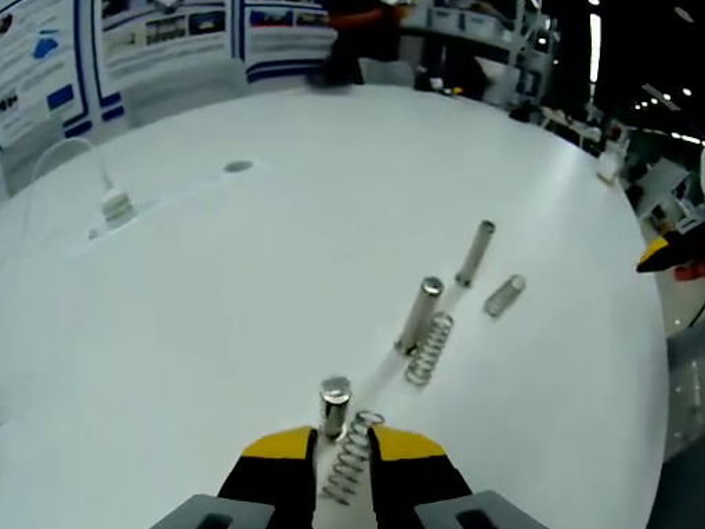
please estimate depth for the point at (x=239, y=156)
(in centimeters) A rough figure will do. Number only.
39

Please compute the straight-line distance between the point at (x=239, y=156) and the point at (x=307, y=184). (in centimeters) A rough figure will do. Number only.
14

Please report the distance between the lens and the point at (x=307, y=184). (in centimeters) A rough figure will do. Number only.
33

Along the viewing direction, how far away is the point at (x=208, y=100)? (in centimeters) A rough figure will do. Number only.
76

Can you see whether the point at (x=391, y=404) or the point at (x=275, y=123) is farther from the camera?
point at (x=275, y=123)

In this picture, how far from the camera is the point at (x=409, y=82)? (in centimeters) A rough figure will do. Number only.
139

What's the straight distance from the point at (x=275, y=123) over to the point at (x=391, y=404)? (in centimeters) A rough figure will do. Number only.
57

